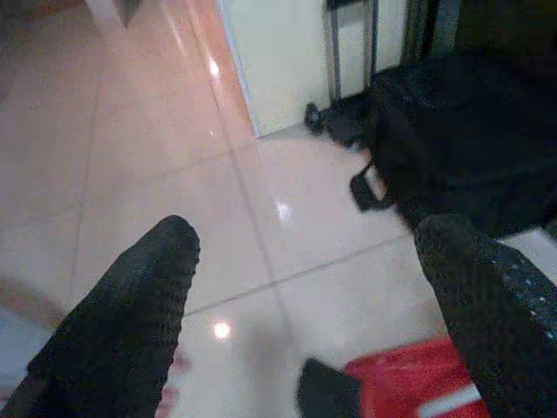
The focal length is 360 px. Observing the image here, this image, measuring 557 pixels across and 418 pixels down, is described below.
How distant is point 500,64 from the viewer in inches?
35.15

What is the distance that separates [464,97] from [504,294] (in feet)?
3.040

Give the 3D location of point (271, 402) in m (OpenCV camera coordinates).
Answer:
(-0.020, 0.399, 0.726)

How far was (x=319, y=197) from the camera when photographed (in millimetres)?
1025

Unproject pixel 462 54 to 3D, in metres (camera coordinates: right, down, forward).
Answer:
(0.479, -0.402, 0.937)

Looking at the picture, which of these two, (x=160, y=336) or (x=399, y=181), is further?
(x=399, y=181)

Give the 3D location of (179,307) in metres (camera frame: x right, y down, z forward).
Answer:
(-0.025, 0.025, 0.088)

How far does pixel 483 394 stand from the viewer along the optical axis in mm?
71

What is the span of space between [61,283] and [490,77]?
1.254 meters

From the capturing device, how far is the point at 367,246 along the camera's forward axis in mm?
901

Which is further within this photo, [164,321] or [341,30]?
[341,30]

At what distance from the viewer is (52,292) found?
3.225 ft

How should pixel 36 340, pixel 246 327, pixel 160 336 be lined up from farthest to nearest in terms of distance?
pixel 246 327 > pixel 36 340 > pixel 160 336

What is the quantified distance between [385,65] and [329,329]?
853mm

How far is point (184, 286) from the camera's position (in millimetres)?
91

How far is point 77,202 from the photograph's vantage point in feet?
3.930

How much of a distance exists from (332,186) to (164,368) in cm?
98.2

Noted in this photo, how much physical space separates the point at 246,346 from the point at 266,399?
4.74 inches

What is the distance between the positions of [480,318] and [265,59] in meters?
1.069

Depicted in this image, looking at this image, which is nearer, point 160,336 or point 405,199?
point 160,336

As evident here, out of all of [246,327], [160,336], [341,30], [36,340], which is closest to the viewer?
[160,336]

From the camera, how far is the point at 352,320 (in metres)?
0.798

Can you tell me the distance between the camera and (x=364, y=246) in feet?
2.969
